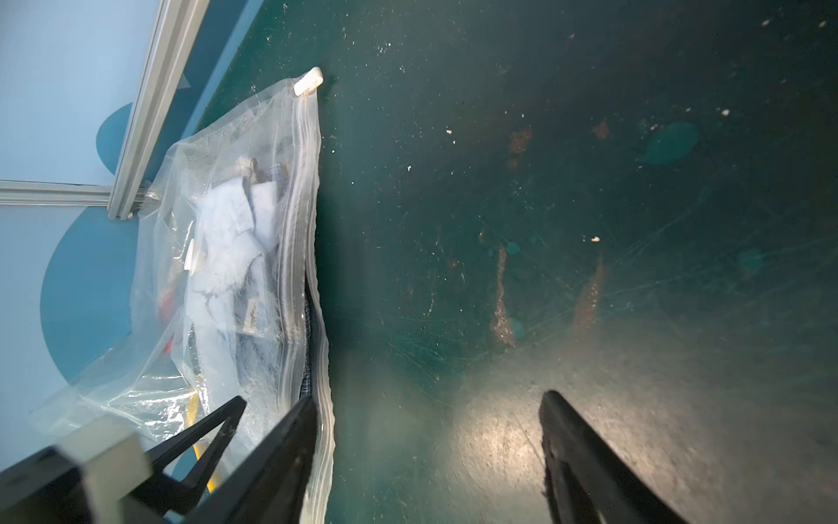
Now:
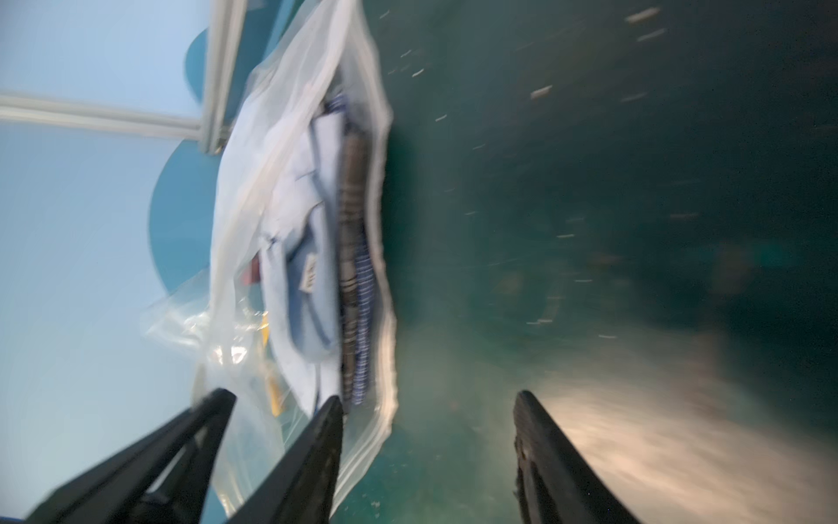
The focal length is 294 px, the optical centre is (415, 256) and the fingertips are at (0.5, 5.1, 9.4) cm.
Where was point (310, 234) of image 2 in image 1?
[251, 281]
